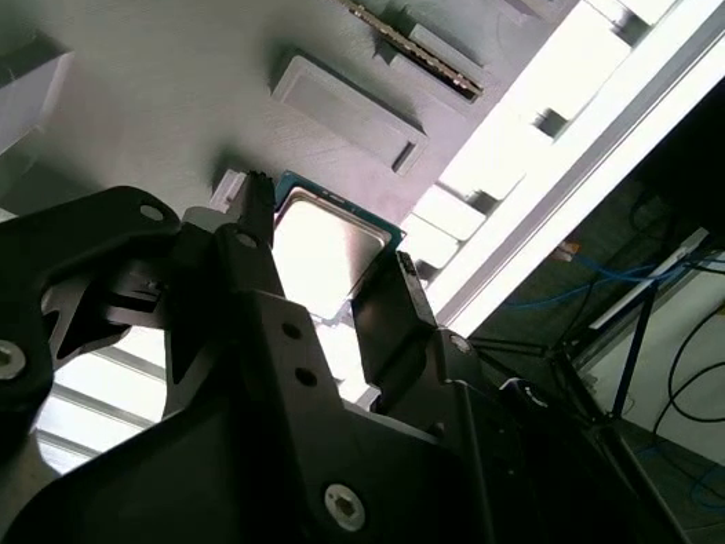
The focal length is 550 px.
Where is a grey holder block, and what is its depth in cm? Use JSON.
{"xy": [306, 87], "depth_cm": 18.8}
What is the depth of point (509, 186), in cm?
22.8
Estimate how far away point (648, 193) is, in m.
1.16
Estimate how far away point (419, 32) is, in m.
0.17
